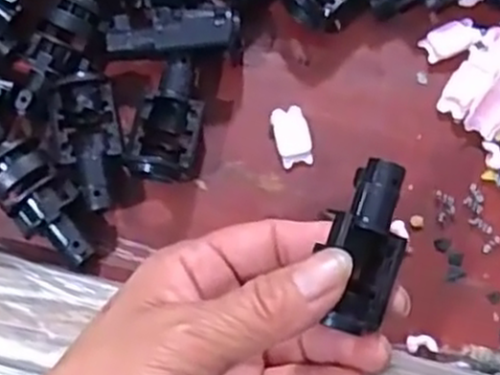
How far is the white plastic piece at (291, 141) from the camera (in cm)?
30.3
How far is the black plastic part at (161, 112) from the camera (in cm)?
29.5
